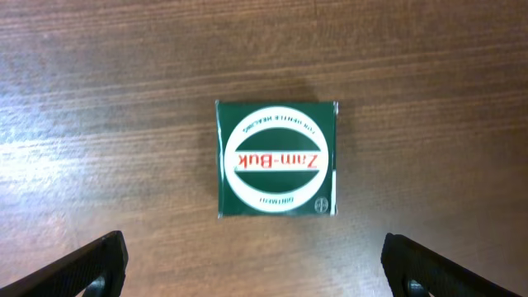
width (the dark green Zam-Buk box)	6.4 centimeters
